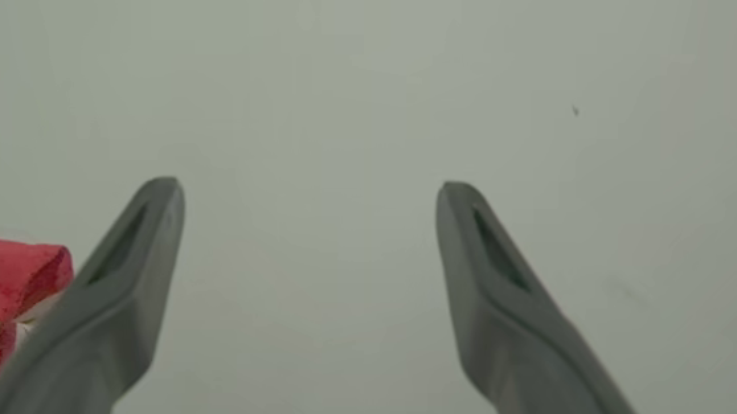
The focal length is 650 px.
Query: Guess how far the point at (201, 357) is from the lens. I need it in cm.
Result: The point at (201, 357) sits about 68.3 centimeters away.
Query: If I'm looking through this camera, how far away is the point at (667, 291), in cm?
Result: Roughly 57.7 centimeters.
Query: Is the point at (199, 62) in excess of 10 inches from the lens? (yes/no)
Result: yes
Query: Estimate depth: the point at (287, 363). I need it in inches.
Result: Approximately 26.2 inches.
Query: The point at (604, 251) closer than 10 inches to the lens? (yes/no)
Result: no
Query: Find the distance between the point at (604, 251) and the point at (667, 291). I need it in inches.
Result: About 2.4 inches, straight-line.
